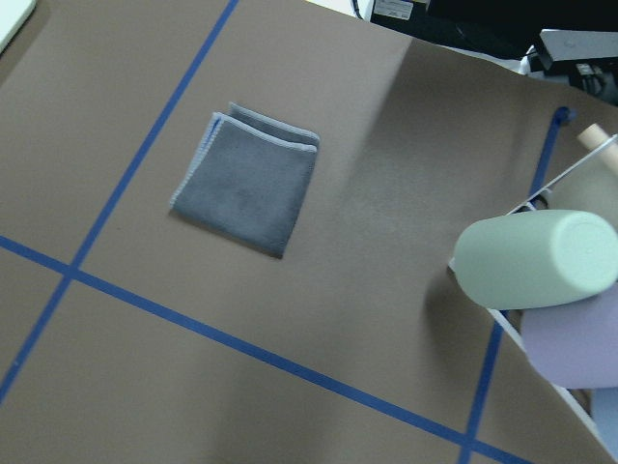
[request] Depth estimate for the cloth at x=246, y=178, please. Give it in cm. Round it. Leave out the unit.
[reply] 46
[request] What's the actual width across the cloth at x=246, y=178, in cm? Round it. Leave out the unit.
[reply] 13
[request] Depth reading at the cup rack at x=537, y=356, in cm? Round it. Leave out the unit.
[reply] 35
